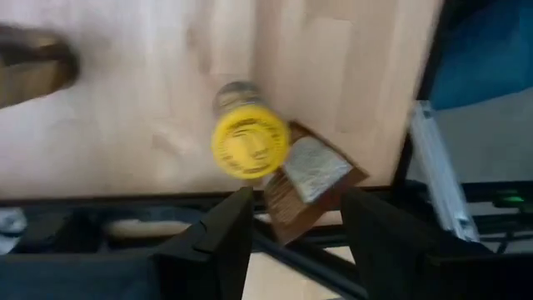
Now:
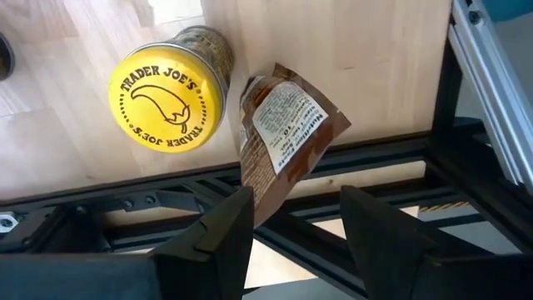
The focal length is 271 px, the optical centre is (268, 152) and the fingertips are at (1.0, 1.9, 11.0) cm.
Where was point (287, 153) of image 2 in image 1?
[316, 189]
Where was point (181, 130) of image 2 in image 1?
[256, 163]
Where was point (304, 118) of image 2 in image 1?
[331, 166]
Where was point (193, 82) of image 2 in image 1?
[276, 133]
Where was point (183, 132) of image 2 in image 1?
[257, 164]
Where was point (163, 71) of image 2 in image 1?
[260, 123]
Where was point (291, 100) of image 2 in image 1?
[316, 151]
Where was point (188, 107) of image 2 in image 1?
[268, 149]
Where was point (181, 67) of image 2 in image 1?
[272, 122]
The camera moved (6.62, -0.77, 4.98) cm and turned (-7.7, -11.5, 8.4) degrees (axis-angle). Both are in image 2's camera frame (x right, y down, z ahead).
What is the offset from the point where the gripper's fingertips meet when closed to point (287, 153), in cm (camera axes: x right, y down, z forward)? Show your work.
Match in image 1: (316, 189)
Lens distortion: small
Without the rotation = (316, 189) rotated by (7.7, 11.5, -8.4) degrees = (377, 142)
Shift in x = 377 - 287 = 90 px
Pixels from centre = 377 - 268 = 109 px
Depth = (focal length * move right - pixels from centre * move ahead) / shift = (271 * 6.62 - 109 * 4.98) / 90 = (1794.02 - 542.82) / 90 = 1251.2 / 90 = 13.9 cm
Right of the camera = (x - centre x) * depth / focal length = (287 - 268) * 13.9 / 271 = 1.0 cm
Down from the camera = (y - centre y) * depth / focal length = (153 - 152) * 13.9 / 271 = 0.1 cm
Offset = (right, down, depth) - fingertips = (1.0, 0.1, 13.9) - (1.0, 1.9, 11.0) = (0.0, -1.8, 2.9) cm
Between the fingers? no
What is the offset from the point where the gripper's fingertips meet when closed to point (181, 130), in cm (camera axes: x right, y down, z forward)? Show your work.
Match in image 1: (256, 163)
Lens distortion: small
Without the rotation = (256, 163) rotated by (7.7, 11.5, -8.4) degrees = (310, 124)
Shift in x = 310 - 181 = 129 px
Pixels from centre = 310 - 268 = 42 px
Depth = (focal length * move right - pixels from centre * move ahead) / shift = (271 * 6.62 - 42 * 4.98) / 129 = (1794.02 - 209.16) / 129 = 1584.86 / 129 = 12.3 cm
Right of the camera = (x - centre x) * depth / focal length = (181 - 268) * 12.3 / 271 = -3.9 cm
Down from the camera = (y - centre y) * depth / focal length = (130 - 152) * 12.3 / 271 = -1.0 cm
Offset = (right, down, depth) - fingertips = (-3.9, -1.0, 12.3) - (1.0, 1.9, 11.0) = (-4.9, -2.9, 1.3) cm
Between the fingers? no
